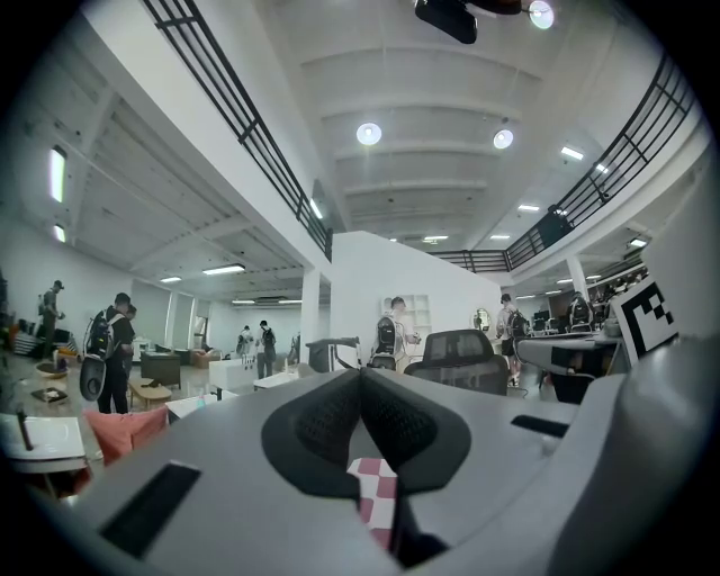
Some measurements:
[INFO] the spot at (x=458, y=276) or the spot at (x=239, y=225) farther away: spot at (x=458, y=276)
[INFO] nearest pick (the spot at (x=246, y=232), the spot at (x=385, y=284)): spot at (x=246, y=232)
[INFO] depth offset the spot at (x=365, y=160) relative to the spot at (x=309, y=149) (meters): 1.6
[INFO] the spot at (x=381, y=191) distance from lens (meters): 6.0
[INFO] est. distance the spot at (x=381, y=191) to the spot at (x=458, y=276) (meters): 4.4
